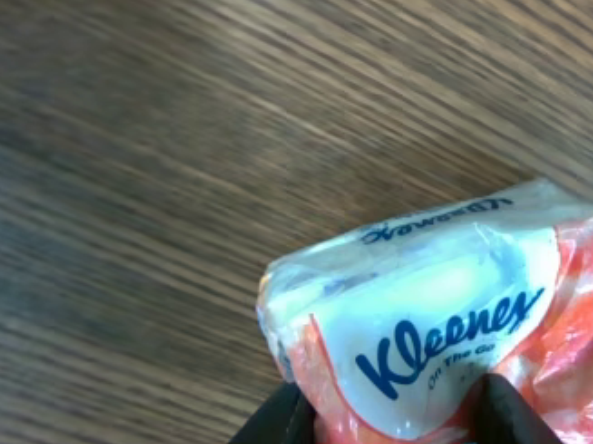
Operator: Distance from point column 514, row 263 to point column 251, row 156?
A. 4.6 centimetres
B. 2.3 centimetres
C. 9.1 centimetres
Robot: A. 4.6 centimetres
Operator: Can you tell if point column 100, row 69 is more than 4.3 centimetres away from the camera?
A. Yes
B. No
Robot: A. Yes
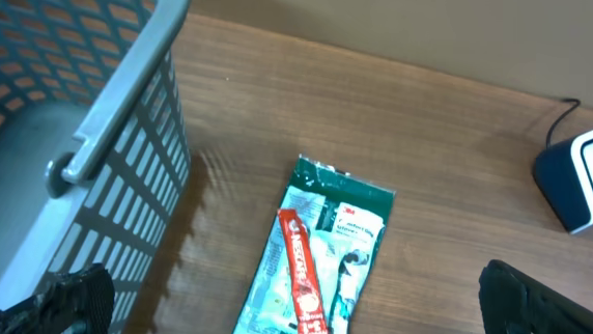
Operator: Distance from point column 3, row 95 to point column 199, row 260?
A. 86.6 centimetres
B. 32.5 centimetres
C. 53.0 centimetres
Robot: B. 32.5 centimetres
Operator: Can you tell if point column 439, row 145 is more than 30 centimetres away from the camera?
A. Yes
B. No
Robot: A. Yes
